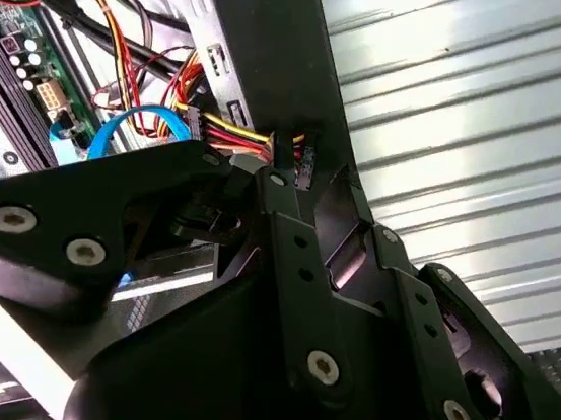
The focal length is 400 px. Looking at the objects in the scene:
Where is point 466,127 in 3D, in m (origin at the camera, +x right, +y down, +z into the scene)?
(0.159, -0.071, 0.339)

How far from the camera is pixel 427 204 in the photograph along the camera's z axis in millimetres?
380

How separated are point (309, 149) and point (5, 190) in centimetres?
10.6

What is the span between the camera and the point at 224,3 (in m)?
0.137

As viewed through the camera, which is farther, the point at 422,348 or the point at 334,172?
the point at 334,172

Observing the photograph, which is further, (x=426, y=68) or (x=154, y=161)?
(x=426, y=68)

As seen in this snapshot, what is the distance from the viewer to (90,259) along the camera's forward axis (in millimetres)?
68

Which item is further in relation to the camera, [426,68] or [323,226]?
[426,68]

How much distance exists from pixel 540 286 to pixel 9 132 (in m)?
0.530

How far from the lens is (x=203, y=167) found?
0.348 feet

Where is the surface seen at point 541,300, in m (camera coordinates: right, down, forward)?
(0.289, 0.101, 0.440)

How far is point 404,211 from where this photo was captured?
38.4 centimetres

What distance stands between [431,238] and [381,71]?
0.582 ft

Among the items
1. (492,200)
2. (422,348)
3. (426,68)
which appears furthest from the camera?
(492,200)

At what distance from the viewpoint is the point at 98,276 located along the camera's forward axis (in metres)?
0.066

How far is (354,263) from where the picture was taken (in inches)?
4.86

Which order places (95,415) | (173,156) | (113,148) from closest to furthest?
(95,415), (173,156), (113,148)

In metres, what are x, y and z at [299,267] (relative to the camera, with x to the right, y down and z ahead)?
(0.004, 0.012, 0.084)

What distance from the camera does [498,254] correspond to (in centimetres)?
40.8

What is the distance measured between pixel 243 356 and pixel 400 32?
0.297 meters

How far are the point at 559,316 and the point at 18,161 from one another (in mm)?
574

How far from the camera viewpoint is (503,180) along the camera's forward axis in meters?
0.365

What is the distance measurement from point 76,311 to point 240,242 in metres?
0.053
